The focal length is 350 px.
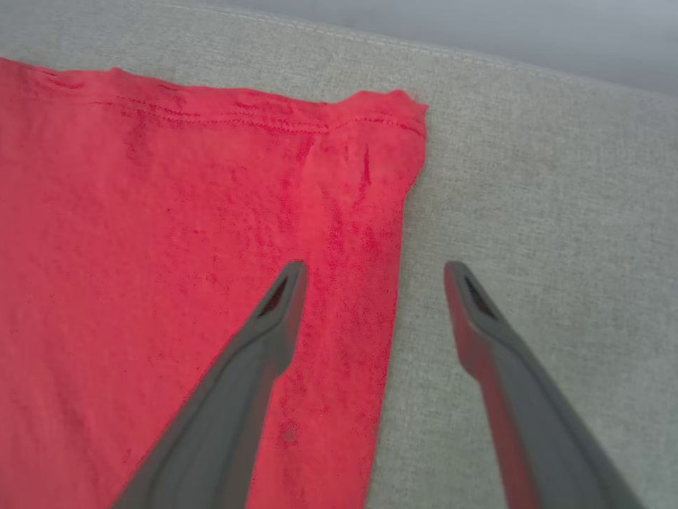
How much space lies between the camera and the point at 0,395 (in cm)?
18.1

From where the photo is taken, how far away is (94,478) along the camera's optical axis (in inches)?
6.84

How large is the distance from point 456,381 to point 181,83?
21.8 centimetres

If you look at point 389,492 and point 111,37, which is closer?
point 389,492

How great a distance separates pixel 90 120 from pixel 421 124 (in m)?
0.180

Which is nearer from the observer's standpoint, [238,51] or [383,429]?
[383,429]

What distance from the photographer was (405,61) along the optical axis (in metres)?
0.194

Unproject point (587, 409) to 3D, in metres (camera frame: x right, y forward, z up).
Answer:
(0.126, 0.161, -0.079)

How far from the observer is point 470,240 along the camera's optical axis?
6.76 inches

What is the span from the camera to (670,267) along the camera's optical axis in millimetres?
166

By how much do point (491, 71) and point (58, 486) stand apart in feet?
1.047

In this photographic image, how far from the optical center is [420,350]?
16.7 centimetres

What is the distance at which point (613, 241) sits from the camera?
0.554 ft

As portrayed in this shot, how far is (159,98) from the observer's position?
194 mm

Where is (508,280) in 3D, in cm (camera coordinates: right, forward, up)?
(8.6, 16.8, -1.3)

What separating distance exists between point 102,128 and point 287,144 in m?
0.100

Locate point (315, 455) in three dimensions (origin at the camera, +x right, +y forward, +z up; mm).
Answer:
(-11, 166, -97)

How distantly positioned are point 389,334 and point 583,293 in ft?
0.340

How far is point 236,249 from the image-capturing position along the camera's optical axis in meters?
0.181

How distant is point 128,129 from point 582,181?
0.810 ft

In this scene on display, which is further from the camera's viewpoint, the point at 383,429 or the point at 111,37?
the point at 111,37
